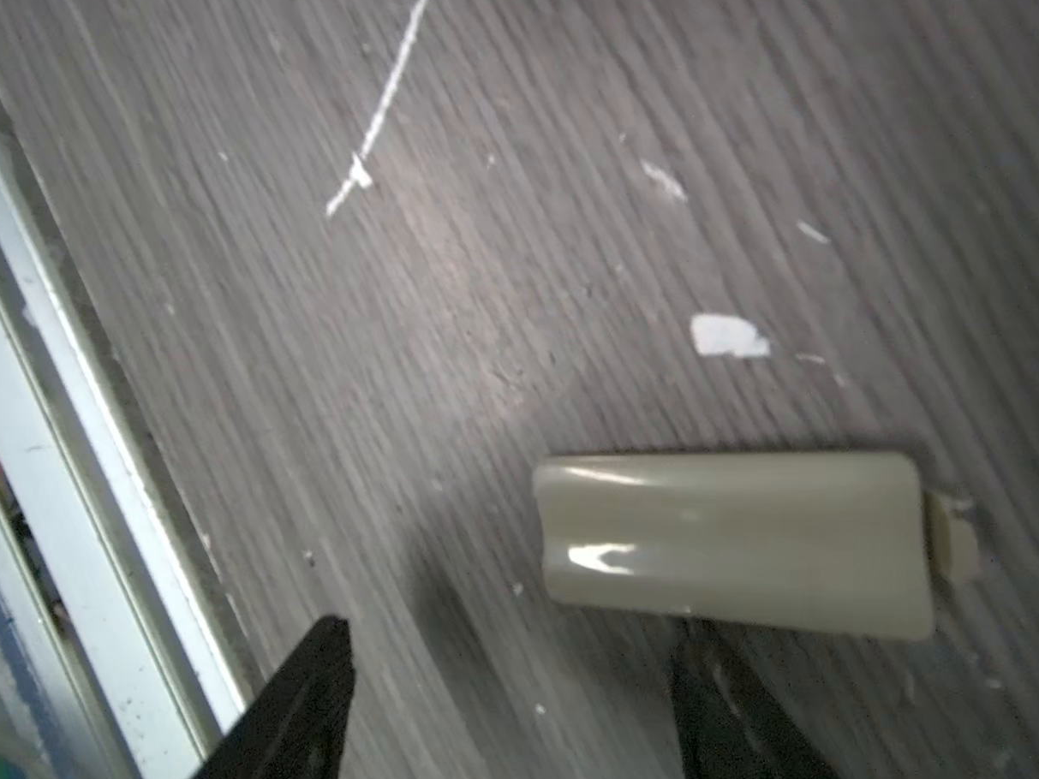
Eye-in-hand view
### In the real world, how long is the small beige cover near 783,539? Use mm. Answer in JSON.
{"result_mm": 55}

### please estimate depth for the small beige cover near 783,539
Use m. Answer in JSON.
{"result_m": 0.084}

